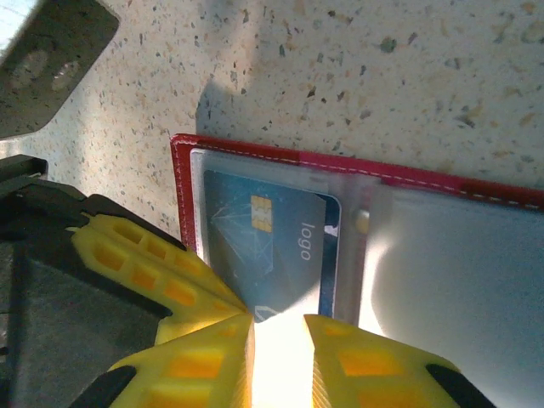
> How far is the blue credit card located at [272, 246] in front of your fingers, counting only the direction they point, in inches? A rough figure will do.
around 1 in
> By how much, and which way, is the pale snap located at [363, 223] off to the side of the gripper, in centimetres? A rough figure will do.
right by 2 cm
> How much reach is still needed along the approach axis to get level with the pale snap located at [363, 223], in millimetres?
around 9 mm
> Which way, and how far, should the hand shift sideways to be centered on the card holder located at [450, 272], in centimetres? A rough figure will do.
right by 4 cm
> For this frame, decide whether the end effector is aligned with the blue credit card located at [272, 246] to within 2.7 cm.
yes
